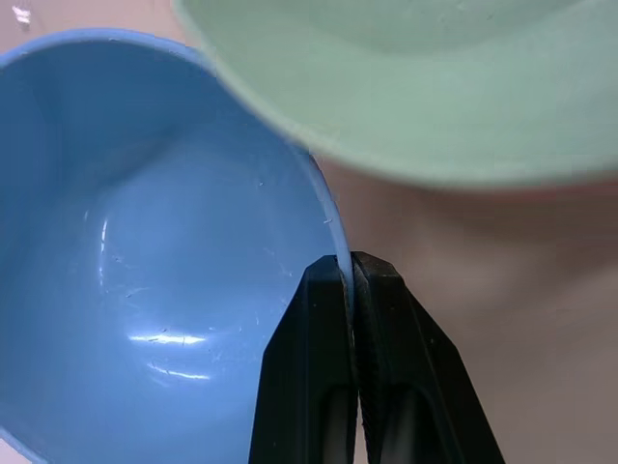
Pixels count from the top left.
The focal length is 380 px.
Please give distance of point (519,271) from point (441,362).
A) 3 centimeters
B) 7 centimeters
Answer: B
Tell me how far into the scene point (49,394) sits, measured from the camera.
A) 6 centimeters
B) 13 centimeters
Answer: B
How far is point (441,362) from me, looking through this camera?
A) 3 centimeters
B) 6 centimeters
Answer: B
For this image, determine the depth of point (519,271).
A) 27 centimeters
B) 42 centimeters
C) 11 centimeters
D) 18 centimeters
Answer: C
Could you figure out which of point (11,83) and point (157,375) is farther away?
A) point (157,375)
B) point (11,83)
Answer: A
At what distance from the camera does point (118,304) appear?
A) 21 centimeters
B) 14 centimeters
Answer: B
